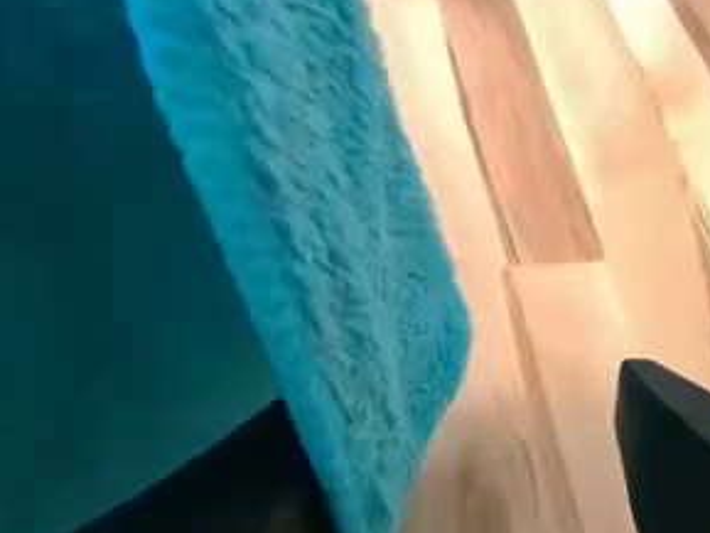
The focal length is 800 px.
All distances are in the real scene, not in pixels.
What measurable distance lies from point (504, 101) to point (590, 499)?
19.4 cm

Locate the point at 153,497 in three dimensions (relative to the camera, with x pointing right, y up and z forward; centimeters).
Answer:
(-1.6, -1.9, 6.7)

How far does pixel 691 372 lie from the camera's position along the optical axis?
0.254 metres

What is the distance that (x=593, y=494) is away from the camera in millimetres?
229

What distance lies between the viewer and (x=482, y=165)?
32.9 cm

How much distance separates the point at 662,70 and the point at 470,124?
102mm

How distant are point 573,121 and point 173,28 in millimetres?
303

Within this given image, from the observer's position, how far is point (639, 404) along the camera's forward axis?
94 millimetres

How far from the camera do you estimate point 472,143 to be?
34.0 centimetres

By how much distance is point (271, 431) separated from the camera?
0.081 m

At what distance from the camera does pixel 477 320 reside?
0.893 feet

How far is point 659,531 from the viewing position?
3.50 inches

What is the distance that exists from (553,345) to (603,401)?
0.026 meters

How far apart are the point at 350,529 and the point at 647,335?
0.692 ft

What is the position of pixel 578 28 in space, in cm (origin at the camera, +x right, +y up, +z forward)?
(11.5, 12.2, 39.7)

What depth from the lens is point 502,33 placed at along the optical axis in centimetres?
39.6

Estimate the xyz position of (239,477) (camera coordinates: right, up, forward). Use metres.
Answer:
(-0.010, -0.018, 0.071)
